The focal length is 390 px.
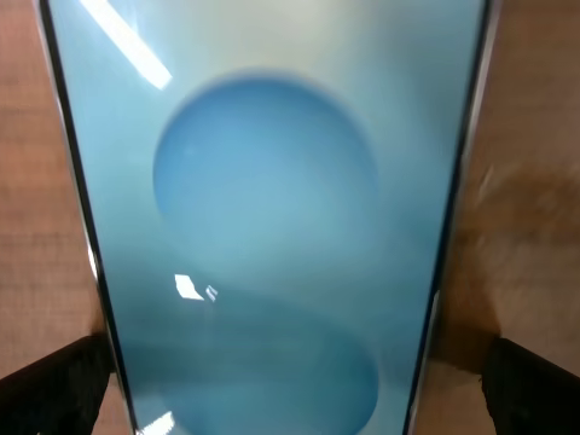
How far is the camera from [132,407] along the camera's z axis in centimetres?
10.5

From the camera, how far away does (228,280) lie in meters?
0.085

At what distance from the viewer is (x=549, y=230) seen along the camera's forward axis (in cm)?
8.2

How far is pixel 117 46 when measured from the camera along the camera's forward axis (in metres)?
0.069

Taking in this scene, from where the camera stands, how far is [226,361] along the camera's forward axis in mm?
95

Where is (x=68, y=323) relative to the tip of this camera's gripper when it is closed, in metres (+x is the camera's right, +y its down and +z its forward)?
(-0.055, -0.009, 0.000)

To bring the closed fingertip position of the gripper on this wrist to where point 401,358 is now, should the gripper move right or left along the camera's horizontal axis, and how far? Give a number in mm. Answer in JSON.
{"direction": "right", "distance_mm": 26}

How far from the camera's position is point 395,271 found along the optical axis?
0.085 meters

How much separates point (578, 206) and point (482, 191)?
0.021m

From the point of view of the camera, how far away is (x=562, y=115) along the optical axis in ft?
0.238

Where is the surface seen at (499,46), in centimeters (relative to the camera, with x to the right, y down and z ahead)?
(3.8, -3.1, 6.8)

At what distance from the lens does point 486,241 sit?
8.3cm

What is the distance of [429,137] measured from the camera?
75 mm

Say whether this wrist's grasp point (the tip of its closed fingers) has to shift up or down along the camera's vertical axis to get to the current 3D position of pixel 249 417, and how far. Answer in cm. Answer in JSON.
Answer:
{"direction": "down", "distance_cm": 1.9}

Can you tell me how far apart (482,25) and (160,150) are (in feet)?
0.205

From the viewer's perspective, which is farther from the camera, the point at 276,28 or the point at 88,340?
the point at 88,340

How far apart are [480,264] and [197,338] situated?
6.7 cm

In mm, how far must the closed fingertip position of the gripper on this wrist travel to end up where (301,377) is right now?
6

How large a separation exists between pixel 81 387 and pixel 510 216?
0.098 m

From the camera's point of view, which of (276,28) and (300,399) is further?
(300,399)

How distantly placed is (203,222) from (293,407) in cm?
5.5

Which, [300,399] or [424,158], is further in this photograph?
[300,399]

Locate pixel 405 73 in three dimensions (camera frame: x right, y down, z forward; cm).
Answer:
(2.1, -2.6, 7.0)

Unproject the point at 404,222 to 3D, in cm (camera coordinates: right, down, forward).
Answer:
(2.4, 0.1, 8.1)
